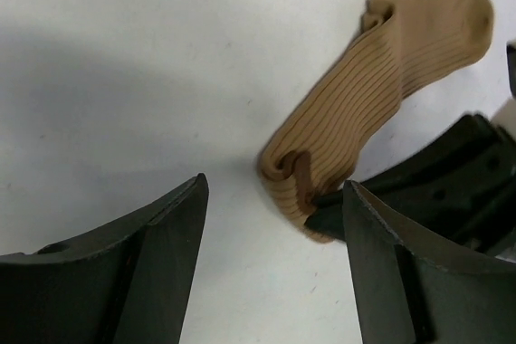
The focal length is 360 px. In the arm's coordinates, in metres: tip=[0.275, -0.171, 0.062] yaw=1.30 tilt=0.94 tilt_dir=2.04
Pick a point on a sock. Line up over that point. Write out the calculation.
Sock: at (417, 38)
Going straight down, the gripper lands at: (204, 155)
Error right in the picture ≈ 0.185 m
Error up in the picture ≈ 0.059 m
Picture right, in the arm's axes = (cos(yaw), sin(yaw)) = (cos(1.30), sin(1.30)) = (0.267, 0.964)
Picture up, in the arm's axes = (-sin(yaw), cos(yaw)) = (-0.964, 0.267)
Move = error right · picture right + error up · picture up = 0.185 · (0.267, 0.964) + 0.059 · (-0.964, 0.267) = (-0.007, 0.194) m
New position = tip + move = (0.275, -0.171) + (-0.007, 0.194) = (0.268, 0.023) m
Distance to move = √((-0.007)² + 0.194²) = 0.194 m
Lined up to begin with (within 0.02 m)? 0.194 ≥ 0.02, so no
